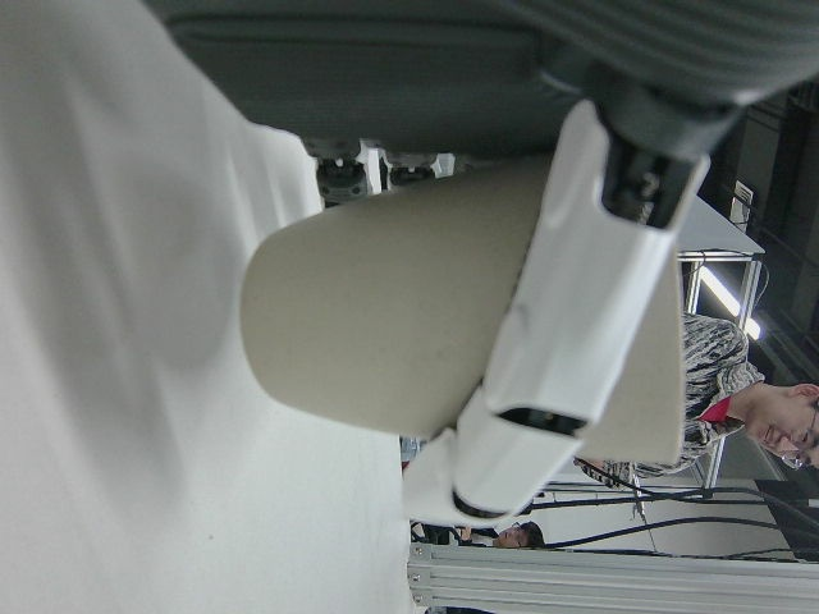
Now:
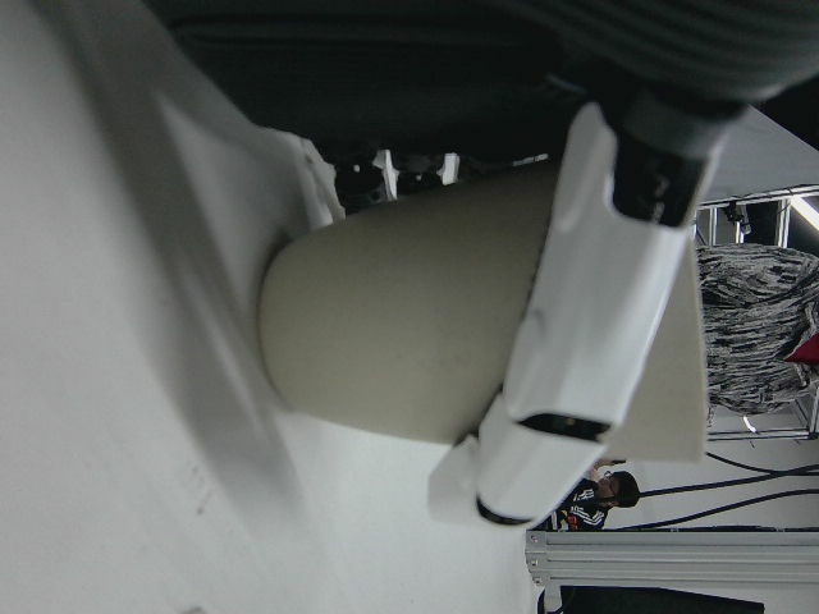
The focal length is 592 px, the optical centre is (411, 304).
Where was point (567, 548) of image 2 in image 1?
[455, 563]
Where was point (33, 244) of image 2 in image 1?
out of view
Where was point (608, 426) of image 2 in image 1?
on the gripper
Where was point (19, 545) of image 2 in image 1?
out of view
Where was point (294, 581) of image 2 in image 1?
out of view
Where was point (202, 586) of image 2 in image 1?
out of view
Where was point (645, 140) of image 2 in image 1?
on the gripper
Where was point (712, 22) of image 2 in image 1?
on the gripper
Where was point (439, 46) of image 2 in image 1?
on the gripper
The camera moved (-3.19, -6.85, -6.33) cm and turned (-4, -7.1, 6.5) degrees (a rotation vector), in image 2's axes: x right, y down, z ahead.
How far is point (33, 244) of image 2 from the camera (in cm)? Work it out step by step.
Same point in image 1: out of view, so can't triangulate
Depth: about 9.4 cm
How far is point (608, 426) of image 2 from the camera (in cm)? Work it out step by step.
Same point in image 1: it moves with the camera, so can't triangulate
Depth: about 8.8 cm
